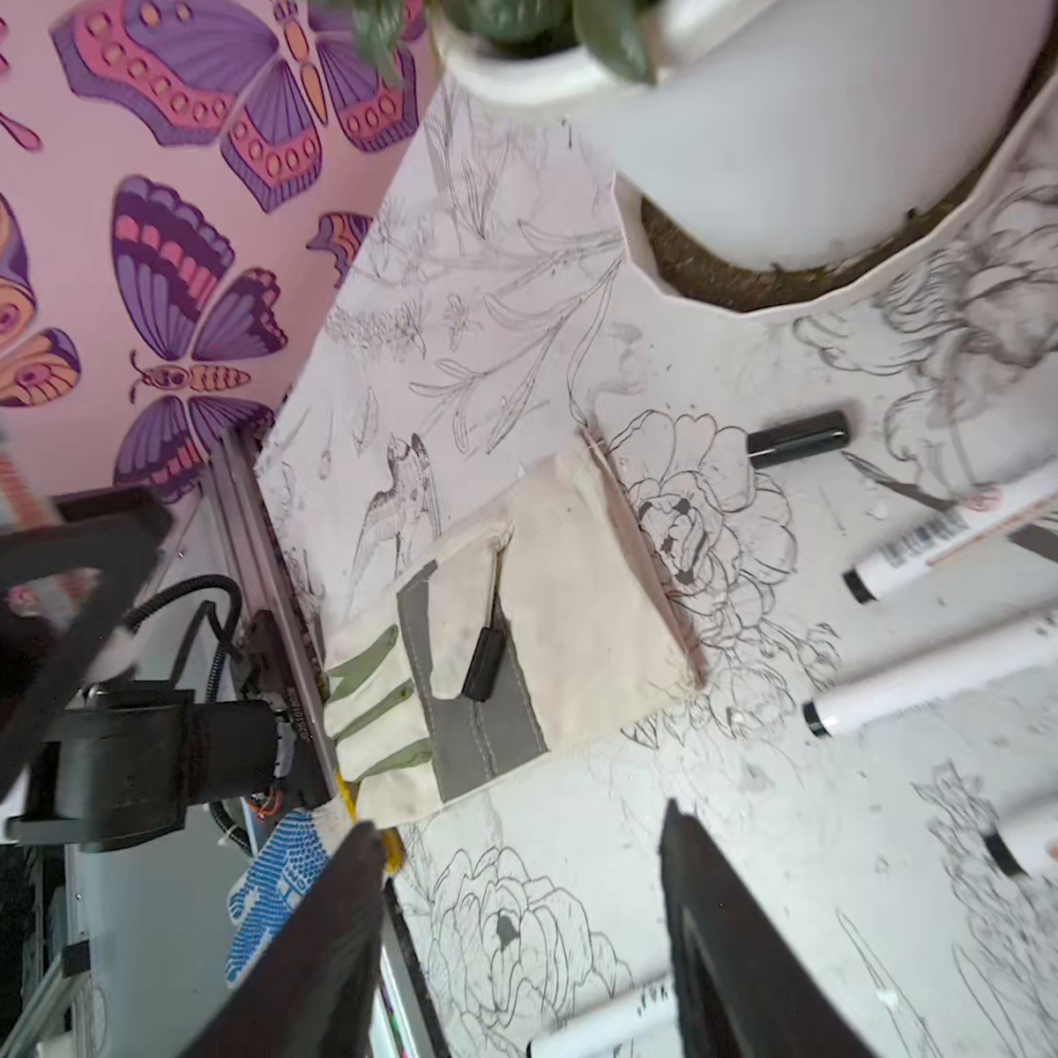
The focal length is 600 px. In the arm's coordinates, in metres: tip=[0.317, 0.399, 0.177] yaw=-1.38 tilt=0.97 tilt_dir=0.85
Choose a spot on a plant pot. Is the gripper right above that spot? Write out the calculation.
Plant pot: pixel (820, 115)
Going straight down, the gripper lands at: (818, 753)
Offset right in the picture: about 0.044 m
Offset up in the picture: about 0.165 m
Picture right, in the arm's axes = (cos(yaw), sin(yaw)) = (cos(-1.38), sin(-1.38)) = (0.190, -0.982)
Picture up, in the arm's axes = (-sin(yaw), cos(yaw)) = (0.982, 0.190)
Move = offset right * picture right + offset up * picture up = 0.044 * (0.190, -0.982) + 0.165 * (0.982, 0.190) = (0.170, -0.012) m
Target = tip + move = (0.317, 0.399) + (0.170, -0.012) = (0.487, 0.387) m
Length of the move = sqrt(0.170^2 + (-0.012)^2) = 0.170 m
Lined up (within 0.02 m)? 0.170 >= 0.02, so no
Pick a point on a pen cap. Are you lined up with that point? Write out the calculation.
Pen cap: pixel (802, 438)
Going straight down, the gripper lands at: (818, 753)
Offset right in the picture: about 0.011 m (as if seen from straight overhead; perspective puts the point's pixel left of the landing spot)
Offset up in the picture: about 0.105 m
Picture right, in the arm's axes = (cos(yaw), sin(yaw)) = (cos(-1.38), sin(-1.38)) = (0.190, -0.982)
Picture up, in the arm's axes = (-sin(yaw), cos(yaw)) = (0.982, 0.190)
Move = offset right * picture right + offset up * picture up = 0.011 * (0.190, -0.982) + 0.105 * (0.982, 0.190) = (0.105, 0.009) m
Target = tip + move = (0.317, 0.399) + (0.105, 0.009) = (0.422, 0.408) m
Length of the move = sqrt(0.105^2 + 0.009^2) = 0.105 m
Lined up (within 0.02 m)? 0.105 >= 0.02, so no
